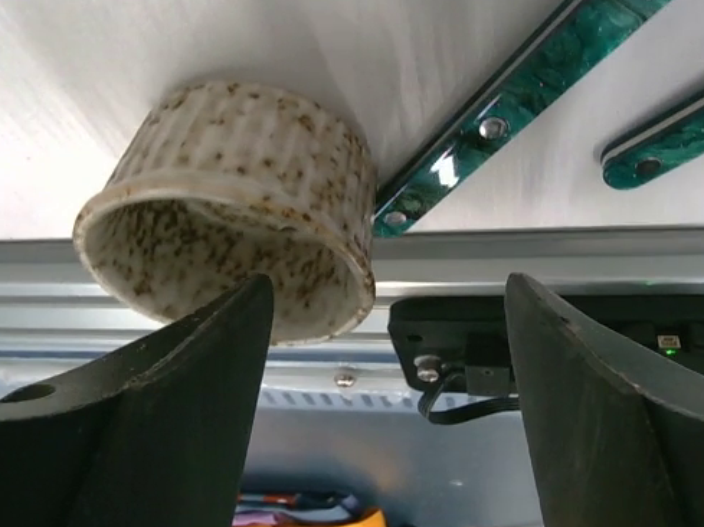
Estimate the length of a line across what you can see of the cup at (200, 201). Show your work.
True span ≈ 5.9 cm
Endpoints: (107, 183), (370, 234)
Span in the image = √((370 - 107)² + (234 - 183)²) = 268 px
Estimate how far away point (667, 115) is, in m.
0.13
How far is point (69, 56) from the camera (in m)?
0.14
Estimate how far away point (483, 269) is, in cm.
19.2
